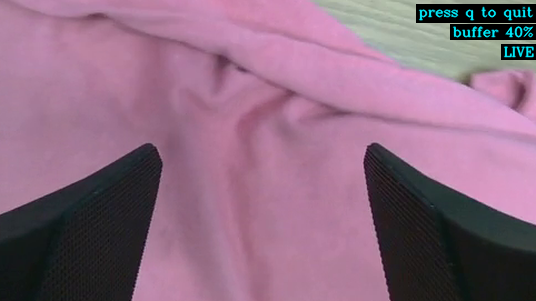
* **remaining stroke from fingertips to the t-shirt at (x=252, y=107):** 7.5 cm.
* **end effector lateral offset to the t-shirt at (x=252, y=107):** Left 0.8 cm.
